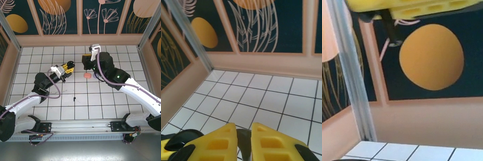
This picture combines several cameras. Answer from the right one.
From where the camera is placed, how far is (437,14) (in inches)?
6.55

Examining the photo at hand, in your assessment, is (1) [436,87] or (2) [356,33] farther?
(2) [356,33]

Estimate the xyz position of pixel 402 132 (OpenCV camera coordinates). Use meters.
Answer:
(0.000, 0.166, 0.888)

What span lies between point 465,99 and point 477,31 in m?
0.175

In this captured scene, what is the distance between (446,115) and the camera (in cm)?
81.2

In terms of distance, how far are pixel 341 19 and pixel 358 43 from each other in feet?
0.284

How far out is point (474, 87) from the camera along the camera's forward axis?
2.501 feet

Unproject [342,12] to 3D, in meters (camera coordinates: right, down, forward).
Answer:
(-0.182, -0.205, 0.840)

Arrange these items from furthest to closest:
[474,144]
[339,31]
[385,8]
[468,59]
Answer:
[339,31], [474,144], [468,59], [385,8]

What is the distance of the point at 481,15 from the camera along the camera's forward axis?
2.319 ft

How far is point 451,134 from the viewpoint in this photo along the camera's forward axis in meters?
0.818

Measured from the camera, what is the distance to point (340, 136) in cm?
83.2

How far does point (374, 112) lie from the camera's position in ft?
3.005

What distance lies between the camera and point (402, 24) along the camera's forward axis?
79.2 cm

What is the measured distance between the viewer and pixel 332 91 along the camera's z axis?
817 mm

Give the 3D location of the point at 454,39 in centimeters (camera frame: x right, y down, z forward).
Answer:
(12.7, -10.2, 74.8)

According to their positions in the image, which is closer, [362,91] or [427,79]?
[427,79]

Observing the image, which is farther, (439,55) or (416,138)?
(416,138)

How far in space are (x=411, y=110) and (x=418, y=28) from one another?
242 mm

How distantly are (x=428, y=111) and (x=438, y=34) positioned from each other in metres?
0.222

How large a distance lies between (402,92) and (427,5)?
70.9 cm

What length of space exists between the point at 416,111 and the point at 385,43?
8.64 inches

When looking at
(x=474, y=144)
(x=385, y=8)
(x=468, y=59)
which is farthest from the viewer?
(x=474, y=144)
